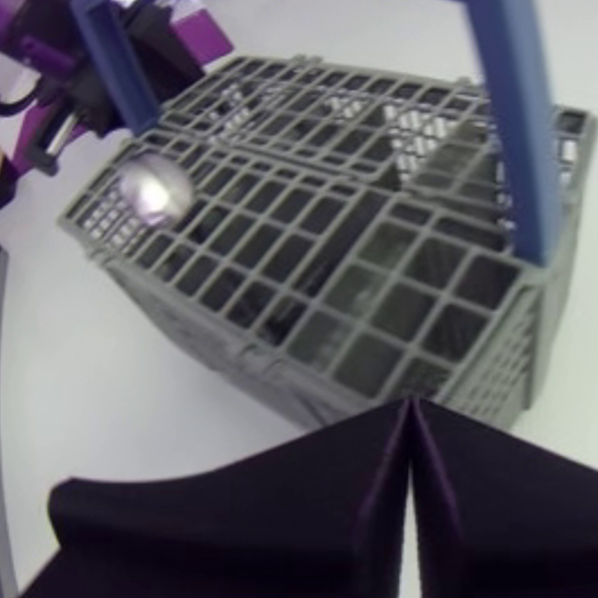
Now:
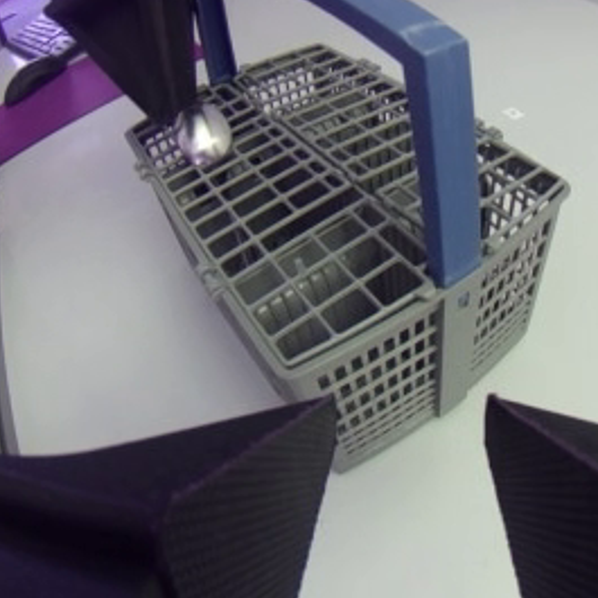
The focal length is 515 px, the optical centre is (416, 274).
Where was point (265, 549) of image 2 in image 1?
on the gripper
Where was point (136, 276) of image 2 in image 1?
[120, 319]
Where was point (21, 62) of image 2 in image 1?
hidden
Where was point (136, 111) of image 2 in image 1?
hidden
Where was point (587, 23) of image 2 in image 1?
out of view
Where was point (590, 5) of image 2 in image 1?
out of view
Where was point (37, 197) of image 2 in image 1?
[47, 214]
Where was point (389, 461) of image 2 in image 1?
hidden
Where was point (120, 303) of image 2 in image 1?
[102, 350]
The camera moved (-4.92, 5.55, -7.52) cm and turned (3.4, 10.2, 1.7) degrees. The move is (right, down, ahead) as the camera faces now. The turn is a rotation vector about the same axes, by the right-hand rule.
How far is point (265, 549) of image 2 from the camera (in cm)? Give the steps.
In image 1: it moves with the camera, so can't triangulate
Estimated depth ~ 8.2 cm
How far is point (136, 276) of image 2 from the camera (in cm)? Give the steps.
In image 1: (120, 319)
Lens distortion: too large to triangulate
Estimated depth ~ 35.4 cm
